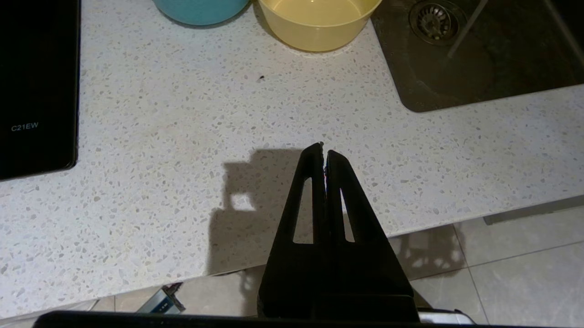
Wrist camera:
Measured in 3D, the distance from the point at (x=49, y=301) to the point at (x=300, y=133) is 9.1in.
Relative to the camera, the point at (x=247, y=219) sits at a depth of 9.4in.
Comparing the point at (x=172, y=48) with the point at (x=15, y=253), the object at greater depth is the point at (x=172, y=48).
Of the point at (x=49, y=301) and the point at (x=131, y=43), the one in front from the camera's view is the point at (x=49, y=301).
